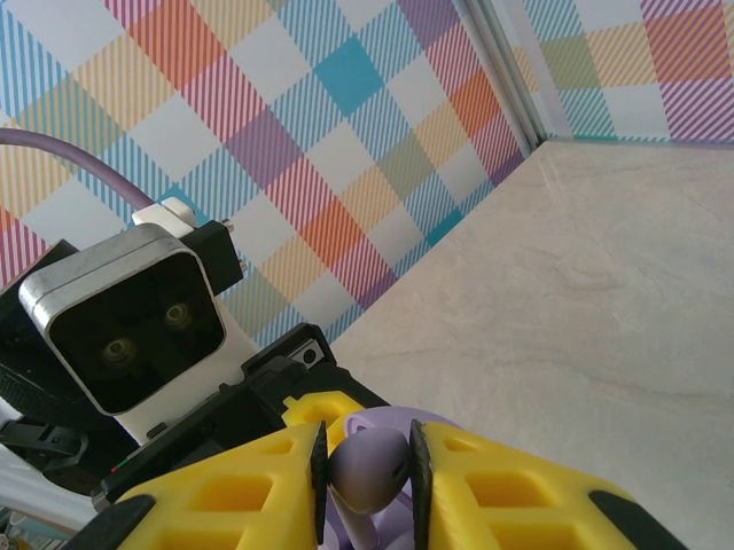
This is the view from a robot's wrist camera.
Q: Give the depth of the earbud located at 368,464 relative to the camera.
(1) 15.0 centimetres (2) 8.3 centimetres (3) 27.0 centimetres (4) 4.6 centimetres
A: (2)
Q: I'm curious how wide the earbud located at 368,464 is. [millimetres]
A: 16 millimetres
